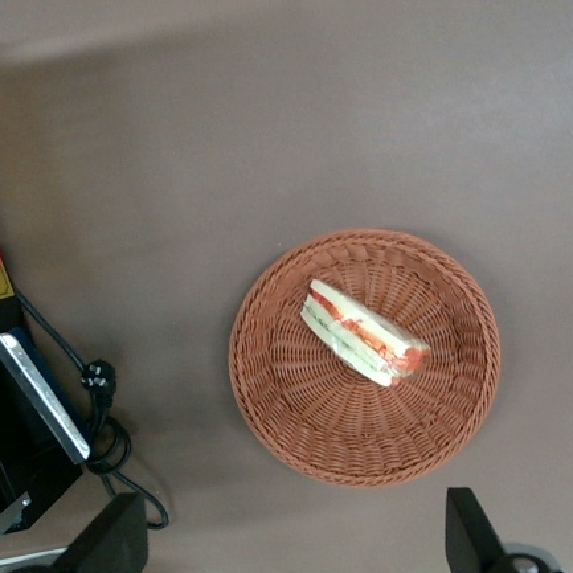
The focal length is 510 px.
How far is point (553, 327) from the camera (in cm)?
61.0
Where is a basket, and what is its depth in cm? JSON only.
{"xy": [267, 396], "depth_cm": 59.4}
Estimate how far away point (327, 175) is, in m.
0.566
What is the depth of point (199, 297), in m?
0.596
